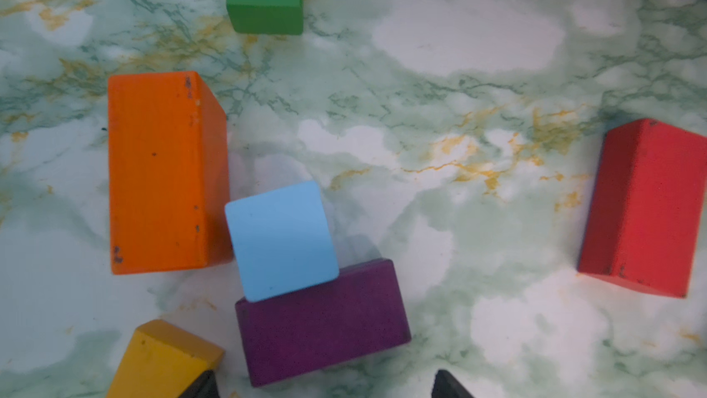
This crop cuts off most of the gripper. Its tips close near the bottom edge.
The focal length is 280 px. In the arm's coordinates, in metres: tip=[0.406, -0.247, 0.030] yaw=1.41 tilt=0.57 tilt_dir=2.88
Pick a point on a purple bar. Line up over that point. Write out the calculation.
Purple bar: pixel (321, 323)
Going straight down, the gripper lands at: (319, 377)
Gap right in the image ~ 0.001 m
Gap up in the image ~ 0.017 m
Image right, in the arm's axes = (cos(yaw), sin(yaw)) = (cos(1.41), sin(1.41)) = (0.160, 0.987)
Image up, in the arm's axes = (-sin(yaw), cos(yaw)) = (-0.987, 0.160)
Move = gap right * image right + gap up * image up = 0.001 * (0.160, 0.987) + 0.017 * (-0.987, 0.160) = (-0.017, 0.004) m
Goal = tip + move = (0.406, -0.247) + (-0.017, 0.004) = (0.389, -0.243) m
Distance to move = sqrt((-0.017)**2 + 0.004**2) = 0.017 m
Lined up to begin with (within 0.02 m)? 0.017 < 0.02, so yes
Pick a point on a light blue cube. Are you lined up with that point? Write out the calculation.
Light blue cube: pixel (281, 240)
Going straight down, the gripper lands at: (319, 377)
Gap right in the image ~ -0.012 m
Gap up in the image ~ 0.046 m
Image right, in the arm's axes = (cos(yaw), sin(yaw)) = (cos(1.41), sin(1.41)) = (0.160, 0.987)
Image up, in the arm's axes = (-sin(yaw), cos(yaw)) = (-0.987, 0.160)
Move = gap right * image right + gap up * image up = -0.012 * (0.160, 0.987) + 0.046 * (-0.987, 0.160) = (-0.047, -0.004) m
Goal = tip + move = (0.406, -0.247) + (-0.047, -0.004) = (0.359, -0.251) m
Distance to move = sqrt((-0.047)**2 + (-0.004)**2) = 0.047 m
Lined up (within 0.02 m)? 0.047 >= 0.02, so no
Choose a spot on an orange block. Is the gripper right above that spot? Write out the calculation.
Orange block: pixel (165, 173)
Going straight down, the gripper lands at: (319, 377)
Gap right in the image ~ -0.048 m
Gap up in the image ~ 0.065 m
Image right, in the arm's axes = (cos(yaw), sin(yaw)) = (cos(1.41), sin(1.41)) = (0.160, 0.987)
Image up, in the arm's axes = (-sin(yaw), cos(yaw)) = (-0.987, 0.160)
Move = gap right * image right + gap up * image up = -0.048 * (0.160, 0.987) + 0.065 * (-0.987, 0.160) = (-0.072, -0.037) m
Goal = tip + move = (0.406, -0.247) + (-0.072, -0.037) = (0.334, -0.284) m
Distance to move = sqrt((-0.072)**2 + (-0.037)**2) = 0.081 m
Lined up (within 0.02 m)? 0.081 >= 0.02, so no
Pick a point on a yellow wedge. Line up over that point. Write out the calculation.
Yellow wedge: pixel (148, 382)
Going straight down, the gripper lands at: (319, 377)
Gap right in the image ~ -0.059 m
Gap up in the image ~ 0.001 m
Image right, in the arm's axes = (cos(yaw), sin(yaw)) = (cos(1.41), sin(1.41)) = (0.160, 0.987)
Image up, in the arm's axes = (-sin(yaw), cos(yaw)) = (-0.987, 0.160)
Move = gap right * image right + gap up * image up = -0.059 * (0.160, 0.987) + 0.001 * (-0.987, 0.160) = (-0.010, -0.058) m
Goal = tip + move = (0.406, -0.247) + (-0.010, -0.058) = (0.396, -0.305) m
Distance to move = sqrt((-0.010)**2 + (-0.058)**2) = 0.059 m
Lined up to begin with (within 0.02 m)? 0.059 >= 0.02, so no
